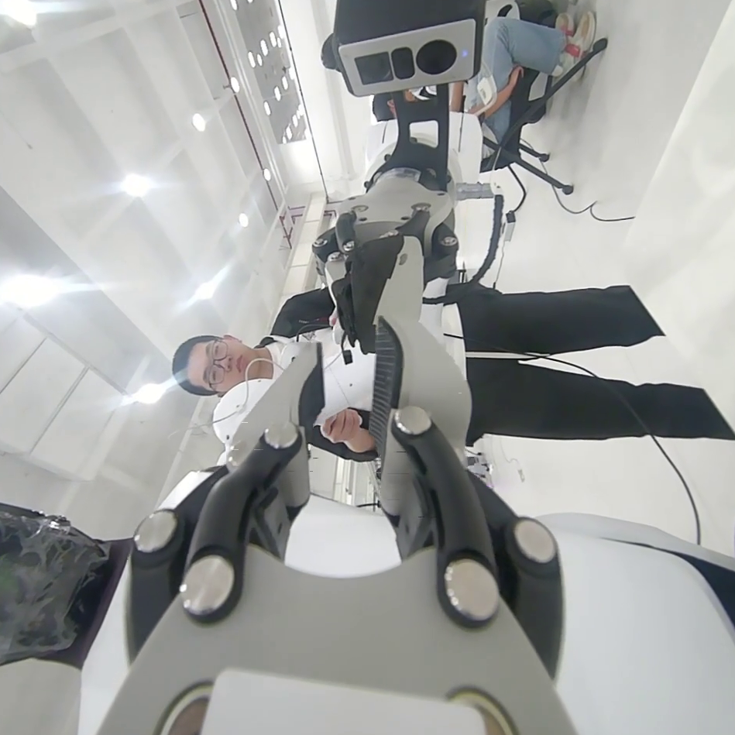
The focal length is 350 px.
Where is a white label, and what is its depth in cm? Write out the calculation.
Location: (266, 724)
Opposite edges: (204, 723), (483, 723)
Apparent span = 483 - 204 = 279 px
Physical span: about 3.6 cm
Distance = focal length * physical span / apparent span = 350 * 3.6 / 279 = 4.5 cm
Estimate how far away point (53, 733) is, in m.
2.966
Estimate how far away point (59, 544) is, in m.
0.429
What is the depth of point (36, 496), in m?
3.272
